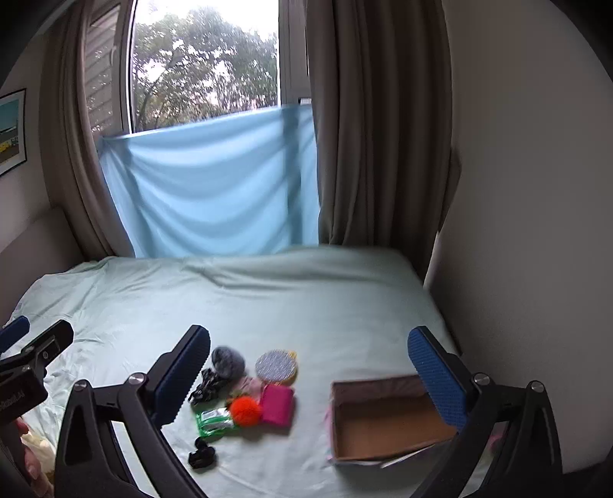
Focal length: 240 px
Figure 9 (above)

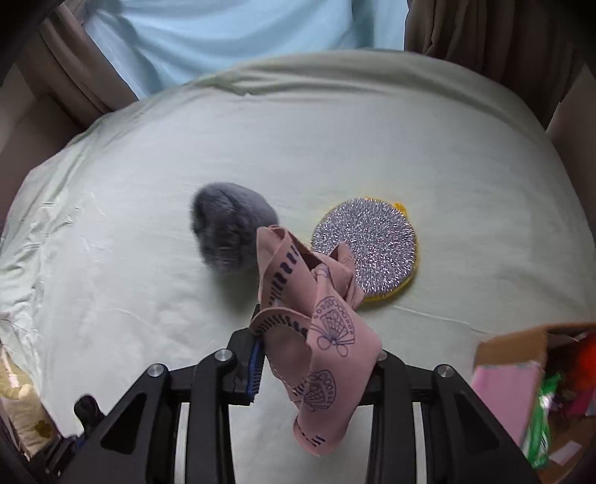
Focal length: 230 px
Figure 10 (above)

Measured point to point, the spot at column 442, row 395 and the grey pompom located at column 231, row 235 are 16.8cm apart.
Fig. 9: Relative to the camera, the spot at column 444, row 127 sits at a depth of 62.1cm.
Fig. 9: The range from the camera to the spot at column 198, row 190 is 96.0cm.
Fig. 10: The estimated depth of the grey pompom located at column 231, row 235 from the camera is 17.4cm.
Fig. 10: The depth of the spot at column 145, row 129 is 40.1cm.
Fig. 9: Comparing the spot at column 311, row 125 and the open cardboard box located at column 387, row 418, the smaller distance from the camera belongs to the open cardboard box located at column 387, row 418.
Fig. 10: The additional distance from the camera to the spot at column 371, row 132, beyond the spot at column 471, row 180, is 5.2cm.
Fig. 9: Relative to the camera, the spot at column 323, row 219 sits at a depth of 87.9cm.
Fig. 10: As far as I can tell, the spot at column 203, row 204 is 16.9cm from the camera.
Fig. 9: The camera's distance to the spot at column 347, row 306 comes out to 67.1cm.
